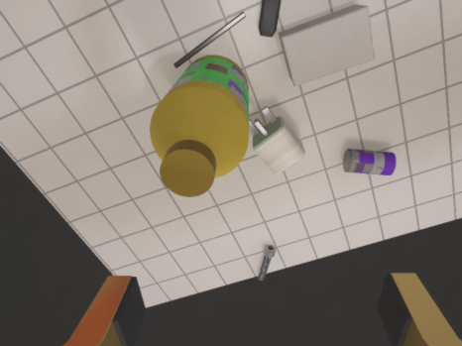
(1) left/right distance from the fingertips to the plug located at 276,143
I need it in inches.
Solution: 0.7 in to the right
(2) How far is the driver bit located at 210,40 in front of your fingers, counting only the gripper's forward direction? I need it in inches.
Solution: about 9.2 in
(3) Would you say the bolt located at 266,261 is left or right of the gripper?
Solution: right
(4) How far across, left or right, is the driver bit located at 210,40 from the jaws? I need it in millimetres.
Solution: 44 mm to the left
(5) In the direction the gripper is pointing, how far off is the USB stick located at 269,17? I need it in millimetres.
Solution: about 227 mm
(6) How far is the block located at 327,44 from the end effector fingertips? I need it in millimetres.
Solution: about 220 mm
